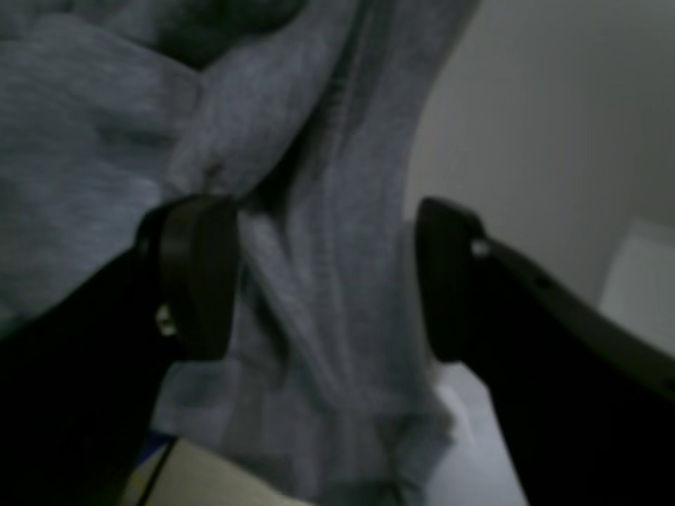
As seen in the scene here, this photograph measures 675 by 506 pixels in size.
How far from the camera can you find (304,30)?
10.7 cm

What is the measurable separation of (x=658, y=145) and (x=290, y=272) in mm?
105

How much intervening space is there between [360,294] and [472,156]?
0.05m

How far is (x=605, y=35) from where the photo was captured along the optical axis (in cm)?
9.7

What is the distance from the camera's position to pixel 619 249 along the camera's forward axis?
4.23 inches

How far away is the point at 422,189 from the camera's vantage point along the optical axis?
11.1cm

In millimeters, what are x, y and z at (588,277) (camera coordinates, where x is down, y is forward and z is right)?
(7, 111, 71)

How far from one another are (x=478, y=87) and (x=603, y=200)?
0.05 meters

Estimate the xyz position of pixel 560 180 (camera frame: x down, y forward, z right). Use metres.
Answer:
(-0.020, 0.108, 0.062)

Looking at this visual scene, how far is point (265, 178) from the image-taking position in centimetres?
12.2

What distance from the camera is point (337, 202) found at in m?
0.12

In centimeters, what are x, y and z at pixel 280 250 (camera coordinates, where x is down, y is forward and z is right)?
(-0.1, 12.4, -1.8)

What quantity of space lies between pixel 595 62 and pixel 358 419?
0.12 meters

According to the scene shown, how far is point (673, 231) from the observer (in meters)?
0.10

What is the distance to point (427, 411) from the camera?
13.4cm

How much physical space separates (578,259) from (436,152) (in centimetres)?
5.1

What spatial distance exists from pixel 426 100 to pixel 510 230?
0.04 meters

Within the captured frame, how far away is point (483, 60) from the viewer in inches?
4.24
